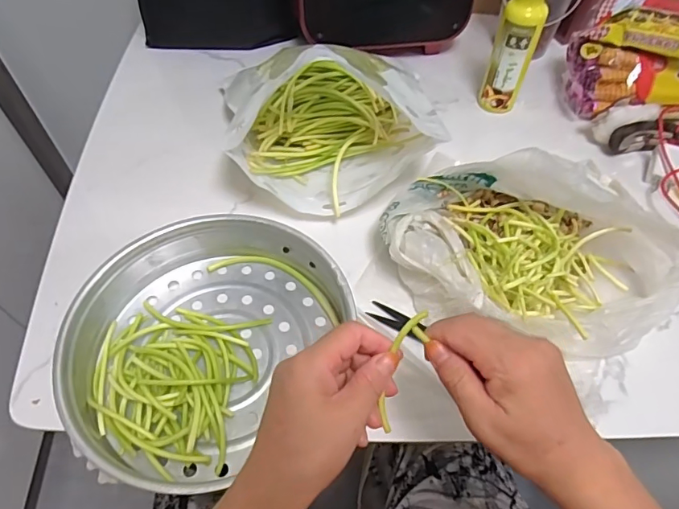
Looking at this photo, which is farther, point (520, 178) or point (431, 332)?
point (520, 178)

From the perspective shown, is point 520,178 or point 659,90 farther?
point 659,90

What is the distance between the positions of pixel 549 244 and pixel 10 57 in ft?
3.708

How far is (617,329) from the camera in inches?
17.87

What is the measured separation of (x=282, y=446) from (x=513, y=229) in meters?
0.355

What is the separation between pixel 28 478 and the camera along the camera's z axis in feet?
3.179

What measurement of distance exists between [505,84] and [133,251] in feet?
1.716

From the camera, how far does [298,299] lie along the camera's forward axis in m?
0.499

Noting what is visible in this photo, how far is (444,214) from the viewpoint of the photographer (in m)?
0.522

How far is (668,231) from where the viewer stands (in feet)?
1.445

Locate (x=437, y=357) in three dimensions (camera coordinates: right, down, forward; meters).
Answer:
(0.062, 0.065, 0.296)

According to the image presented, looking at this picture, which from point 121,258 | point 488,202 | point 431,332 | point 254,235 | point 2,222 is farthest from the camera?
point 2,222

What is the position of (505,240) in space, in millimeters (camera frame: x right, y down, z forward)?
(174, -14, 496)

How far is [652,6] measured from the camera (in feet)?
2.125

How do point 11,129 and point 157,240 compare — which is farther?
point 11,129

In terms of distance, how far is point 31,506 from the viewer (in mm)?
1013

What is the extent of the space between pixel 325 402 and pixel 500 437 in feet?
0.336

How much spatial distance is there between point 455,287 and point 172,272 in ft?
0.996

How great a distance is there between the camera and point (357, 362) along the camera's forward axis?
0.310 meters

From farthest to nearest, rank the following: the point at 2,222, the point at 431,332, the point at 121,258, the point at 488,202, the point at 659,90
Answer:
the point at 2,222 → the point at 659,90 → the point at 488,202 → the point at 121,258 → the point at 431,332

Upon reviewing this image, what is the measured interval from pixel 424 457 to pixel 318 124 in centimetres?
45.0

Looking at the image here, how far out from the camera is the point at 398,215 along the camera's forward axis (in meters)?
0.503

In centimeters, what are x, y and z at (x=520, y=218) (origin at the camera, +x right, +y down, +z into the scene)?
(19.5, -3.9, 51.4)
